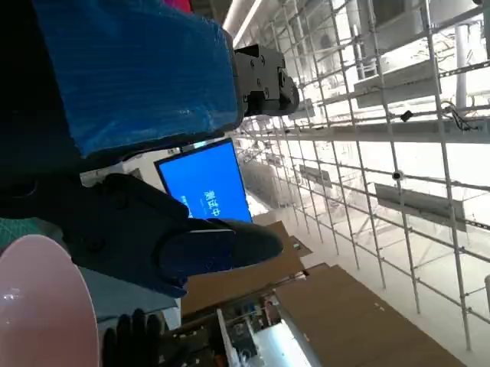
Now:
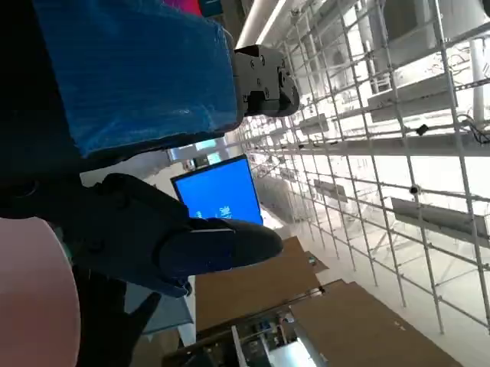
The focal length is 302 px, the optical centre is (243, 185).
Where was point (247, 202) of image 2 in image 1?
[233, 189]
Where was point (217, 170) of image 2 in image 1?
[201, 154]
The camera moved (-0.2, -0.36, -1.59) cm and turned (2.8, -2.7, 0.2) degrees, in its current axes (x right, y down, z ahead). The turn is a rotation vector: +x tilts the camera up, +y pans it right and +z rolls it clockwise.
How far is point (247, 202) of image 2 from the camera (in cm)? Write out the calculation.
Match in image 1: (233, 189)
Lens distortion: small
With the camera's turn undone = (233, 189) rotated by (-2.8, 2.7, -0.2) degrees = (247, 204)
Disparity in y = 204 − 202 = 2 px, too small to triangulate
Depth by eye ≈ 141.3 cm
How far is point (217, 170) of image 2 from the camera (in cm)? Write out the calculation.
Match in image 1: (201, 154)
Lens distortion: small
With the camera's turn undone = (201, 154) rotated by (-2.8, 2.7, -0.2) degrees = (215, 169)
Disparity in x = 215 − 217 = -2 px, too small to triangulate
Depth by eye ≈ 136.4 cm
